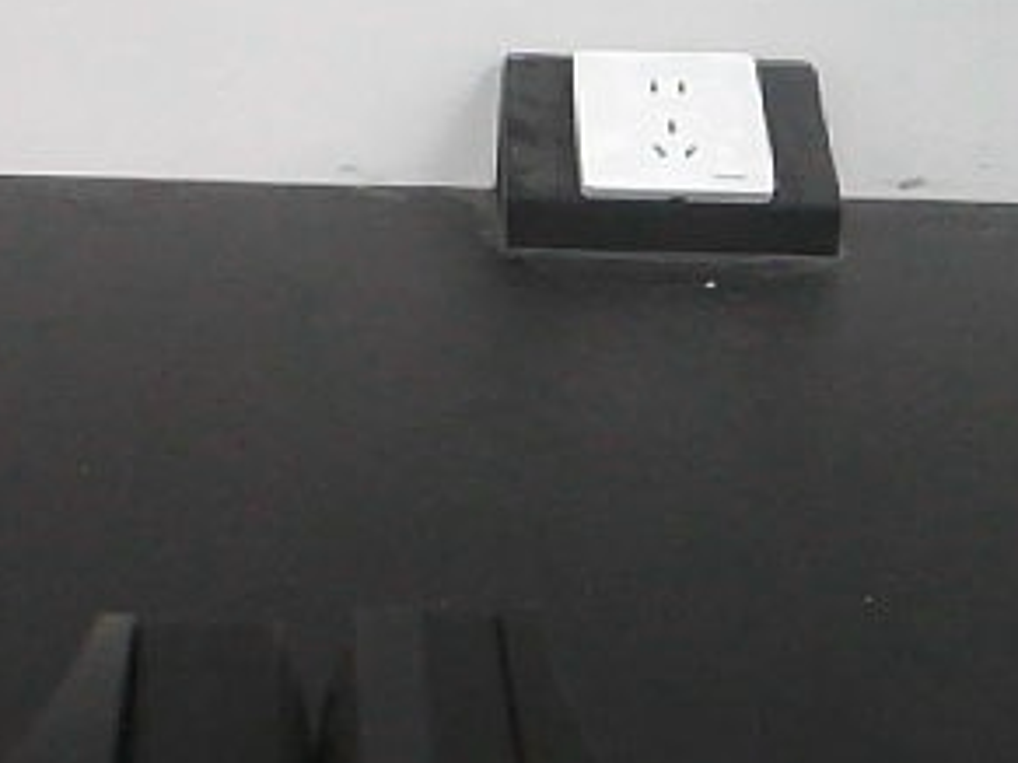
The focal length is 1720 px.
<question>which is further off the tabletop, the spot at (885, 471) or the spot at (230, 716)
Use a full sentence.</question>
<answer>The one that's higher is the spot at (230, 716).</answer>
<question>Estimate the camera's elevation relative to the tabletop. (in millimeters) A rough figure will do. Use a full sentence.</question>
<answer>The camera is 253 millimetres above the tabletop.</answer>
